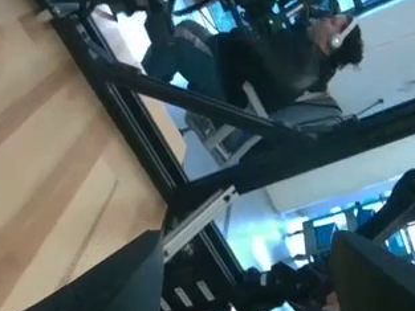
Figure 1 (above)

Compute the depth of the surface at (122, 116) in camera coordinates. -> about 23.2 in
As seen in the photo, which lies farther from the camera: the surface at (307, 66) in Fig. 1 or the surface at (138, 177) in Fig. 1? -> the surface at (307, 66) in Fig. 1
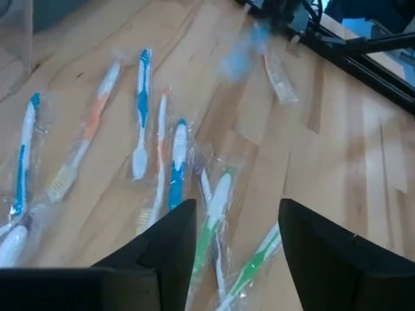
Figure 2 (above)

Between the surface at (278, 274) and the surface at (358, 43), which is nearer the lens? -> the surface at (278, 274)
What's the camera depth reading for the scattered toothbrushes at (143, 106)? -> about 12.3 in
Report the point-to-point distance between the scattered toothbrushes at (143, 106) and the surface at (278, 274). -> about 9.0 in
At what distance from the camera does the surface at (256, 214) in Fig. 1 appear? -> about 163.5 in
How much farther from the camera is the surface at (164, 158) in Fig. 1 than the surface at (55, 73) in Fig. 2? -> 13.9 in
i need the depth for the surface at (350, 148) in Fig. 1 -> about 22.2 in
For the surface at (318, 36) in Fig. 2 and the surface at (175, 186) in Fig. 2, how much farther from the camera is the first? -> about 9.5 in
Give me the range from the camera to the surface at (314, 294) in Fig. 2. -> about 3.0 in
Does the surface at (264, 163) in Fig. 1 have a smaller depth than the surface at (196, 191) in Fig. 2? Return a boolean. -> false
